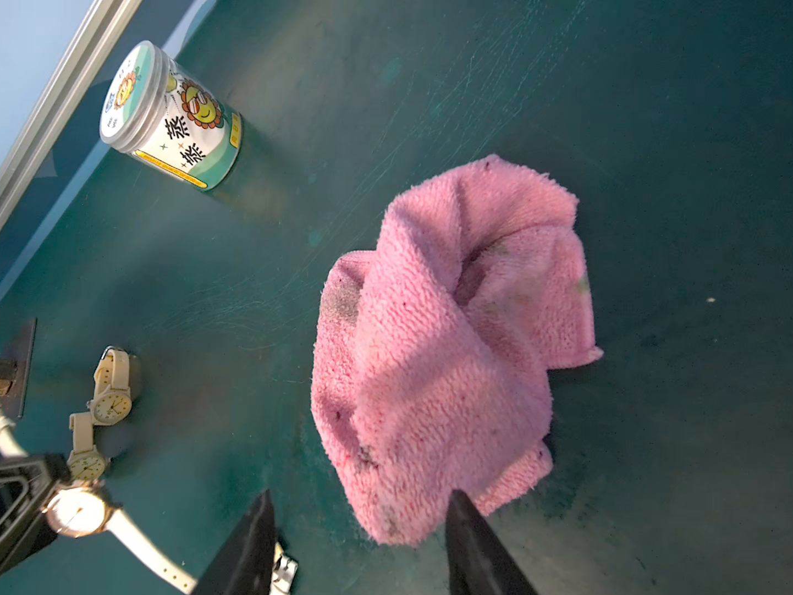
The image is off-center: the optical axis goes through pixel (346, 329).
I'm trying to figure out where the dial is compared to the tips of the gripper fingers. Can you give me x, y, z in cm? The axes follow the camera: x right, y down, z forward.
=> -14.5, 4.7, 9.7
